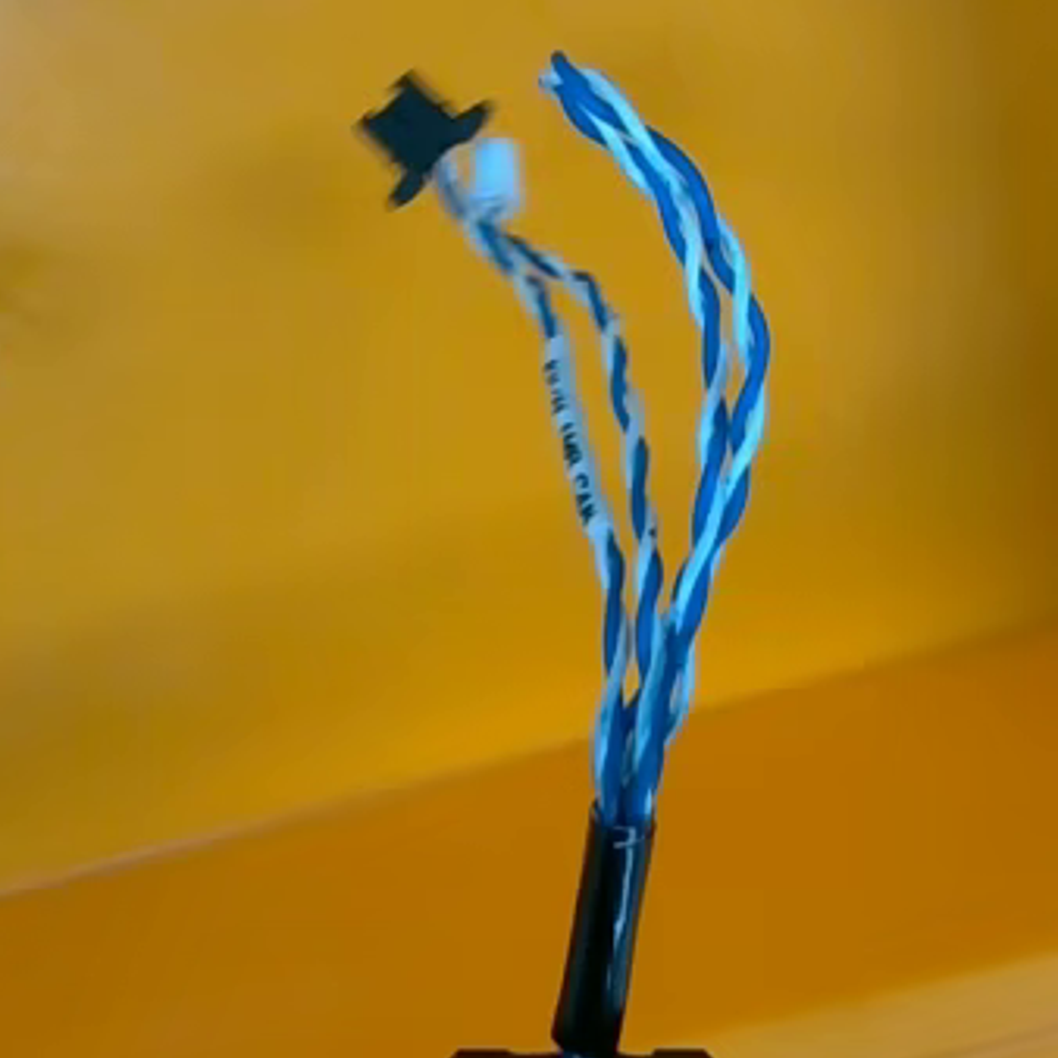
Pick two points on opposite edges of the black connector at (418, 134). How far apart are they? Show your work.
Physical span ≈ 1.1 cm
Endpoints: (386, 101), (443, 159)
Apparent span = sqrt((443 - 386)^2 + (159 - 101)^2) = 81 px
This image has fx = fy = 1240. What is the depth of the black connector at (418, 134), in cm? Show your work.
Distance = focal length * physical span / apparent span = 1240 * 1.1 / 81 = 16.8 cm
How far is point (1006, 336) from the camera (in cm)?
19.7
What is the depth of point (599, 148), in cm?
18.0
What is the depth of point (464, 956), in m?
0.196
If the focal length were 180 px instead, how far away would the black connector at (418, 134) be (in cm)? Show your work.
Distance = focal length * physical span / apparent span = 180 * 1.1 / 81 = 2.4 cm
